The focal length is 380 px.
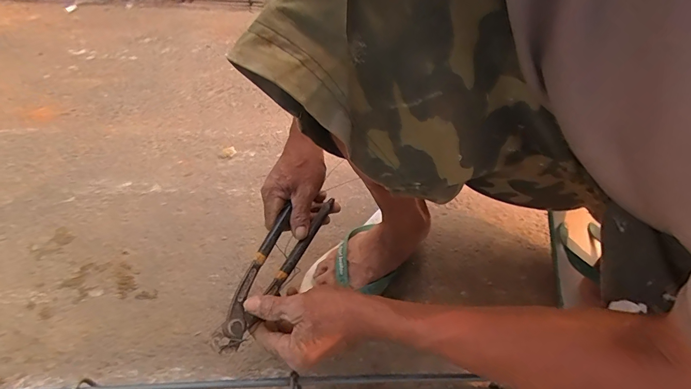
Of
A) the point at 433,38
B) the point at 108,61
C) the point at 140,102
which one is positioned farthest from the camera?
the point at 108,61

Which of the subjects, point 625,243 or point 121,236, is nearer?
point 625,243

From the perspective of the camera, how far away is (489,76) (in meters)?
0.269

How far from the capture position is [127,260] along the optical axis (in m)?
0.581

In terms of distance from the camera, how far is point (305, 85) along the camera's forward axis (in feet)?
0.708

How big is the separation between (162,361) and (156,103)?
605mm

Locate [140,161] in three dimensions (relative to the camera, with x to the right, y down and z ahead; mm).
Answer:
(-396, -64, 724)

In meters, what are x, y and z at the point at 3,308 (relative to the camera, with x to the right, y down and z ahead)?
(-0.476, 0.158, 0.522)

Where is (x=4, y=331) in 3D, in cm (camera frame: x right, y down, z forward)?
(-45.8, 18.4, 50.4)

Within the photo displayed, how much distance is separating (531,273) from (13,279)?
0.781m

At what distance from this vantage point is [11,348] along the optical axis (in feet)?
1.620

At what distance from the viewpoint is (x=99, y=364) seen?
1.601 ft

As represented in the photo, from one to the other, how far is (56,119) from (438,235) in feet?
2.719

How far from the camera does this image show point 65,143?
0.760 metres

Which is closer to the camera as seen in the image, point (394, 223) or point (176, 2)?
point (394, 223)

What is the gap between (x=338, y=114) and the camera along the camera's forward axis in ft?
0.824

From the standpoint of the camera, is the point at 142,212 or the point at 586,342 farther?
the point at 142,212

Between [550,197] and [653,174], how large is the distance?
20.6 cm

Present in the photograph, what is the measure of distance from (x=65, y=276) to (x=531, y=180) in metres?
0.646

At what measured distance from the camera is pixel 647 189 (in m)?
0.223

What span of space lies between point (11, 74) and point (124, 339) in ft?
2.674

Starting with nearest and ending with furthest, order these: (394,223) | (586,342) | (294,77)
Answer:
(294,77) → (586,342) → (394,223)

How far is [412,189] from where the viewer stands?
0.383 m
